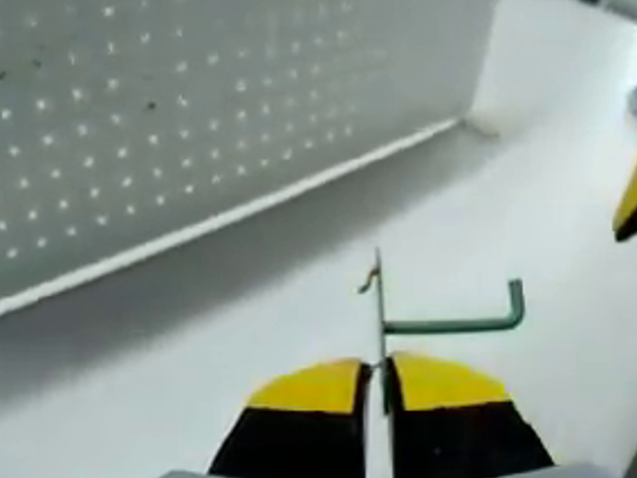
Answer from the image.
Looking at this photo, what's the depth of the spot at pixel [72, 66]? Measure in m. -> 0.257
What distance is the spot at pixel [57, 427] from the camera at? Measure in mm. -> 261
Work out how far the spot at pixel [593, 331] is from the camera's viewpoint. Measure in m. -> 0.346
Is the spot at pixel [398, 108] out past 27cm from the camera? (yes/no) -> yes
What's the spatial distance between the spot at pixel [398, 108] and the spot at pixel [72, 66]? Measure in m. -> 0.353
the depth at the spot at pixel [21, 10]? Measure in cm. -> 21.4
